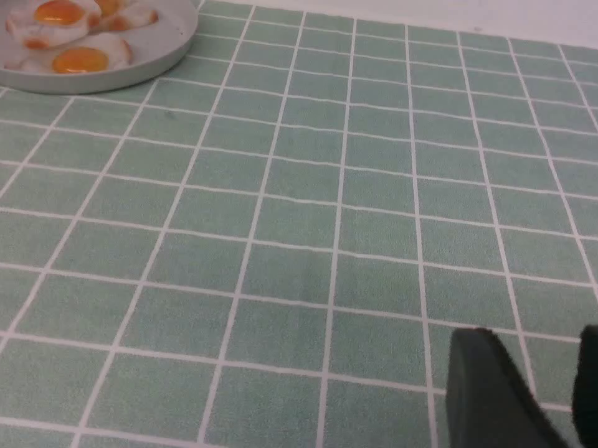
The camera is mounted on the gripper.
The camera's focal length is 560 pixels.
From where the picture was taken, pixel (x=523, y=35) is about 53.7 cm away.
Along the optical axis, pixel (x=434, y=71) lies beyond pixel (x=267, y=425) by 24.3 cm.
Of the two, pixel (x=152, y=269) and pixel (x=582, y=86), the farther is pixel (x=582, y=86).
The distance from pixel (x=523, y=35) to pixel (x=505, y=200) is 25.6 cm.
Seen from the camera, pixel (x=505, y=200) lies at a depth of 35.7 cm.
From the lens, pixel (x=199, y=129) is about 39.3 cm away.
The direct distance between pixel (x=267, y=425) and pixel (x=152, y=269) works out to 10.6 cm.
